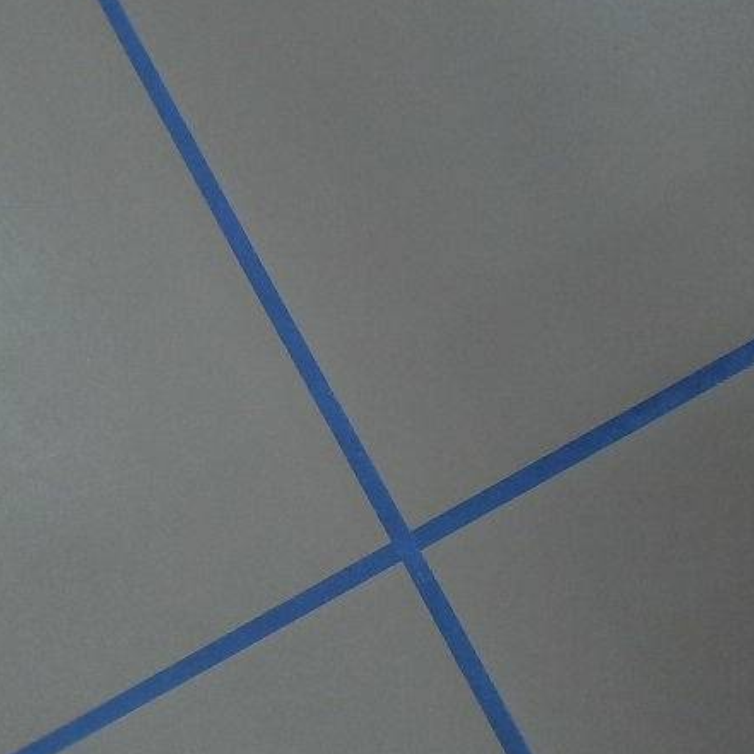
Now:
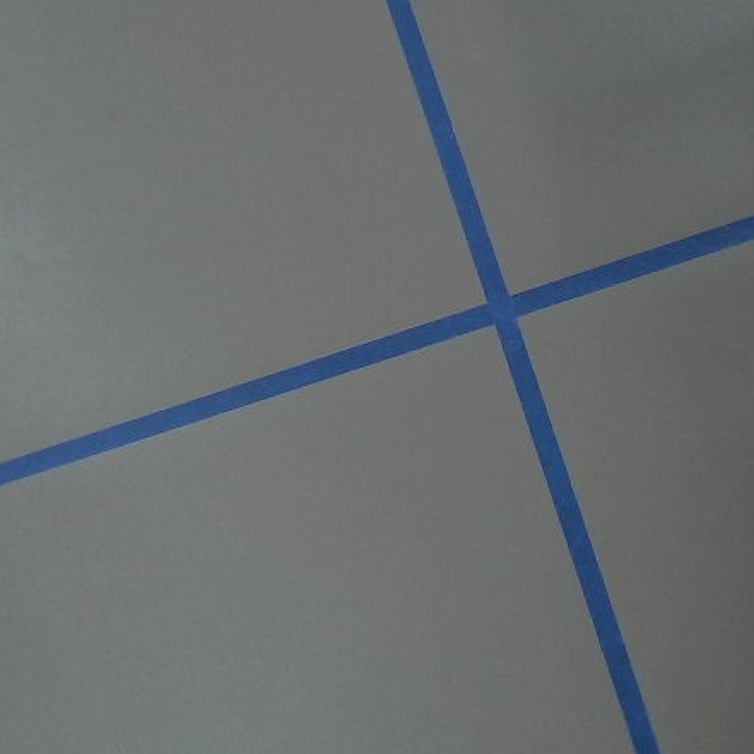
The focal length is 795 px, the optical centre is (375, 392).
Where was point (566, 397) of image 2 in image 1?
[482, 619]
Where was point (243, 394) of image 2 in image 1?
[186, 668]
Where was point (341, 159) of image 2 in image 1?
[236, 434]
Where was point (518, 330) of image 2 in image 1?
[425, 563]
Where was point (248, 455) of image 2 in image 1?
[200, 726]
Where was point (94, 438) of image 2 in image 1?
[60, 733]
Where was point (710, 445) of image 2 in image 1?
[628, 643]
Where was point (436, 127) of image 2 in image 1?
[315, 389]
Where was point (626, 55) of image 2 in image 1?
[470, 292]
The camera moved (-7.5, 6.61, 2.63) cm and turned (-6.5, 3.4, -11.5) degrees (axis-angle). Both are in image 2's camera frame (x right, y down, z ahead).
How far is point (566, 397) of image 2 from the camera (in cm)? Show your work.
Same point in image 1: (482, 619)
Lens distortion: small
With the camera's turn undone = (482, 619) rotated by (6.5, -3.4, 11.5) degrees = (395, 535)
Parallax in x = 395 - 566 = -171 px
Pixels from centre = 395 - 375 = 20 px
Depth = (focal length * move right - pixels from centre * move ahead) / parallax = (795 * (-7.5) - 20 * 2.63) / (-171) = (-5962.5 - 52.6) / (-171) = -6015.1 / (-171) = 35.2 cm
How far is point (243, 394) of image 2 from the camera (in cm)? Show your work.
Same point in image 1: (186, 668)
Lens distortion: small
With the camera's turn undone = (186, 668) rotated by (6.5, -3.4, 11.5) degrees = (100, 528)
Parallax in x = 100 - 243 = -143 px
Pixels from centre = 100 - 375 = -275 px
Depth = (focal length * move right - pixels from centre * move ahead) / parallax = (795 * (-7.5) - (-275) * 2.63) / (-143) = (-5962.5 - (-723.25)) / (-143) = -5239.25 / (-143) = 36.6 cm
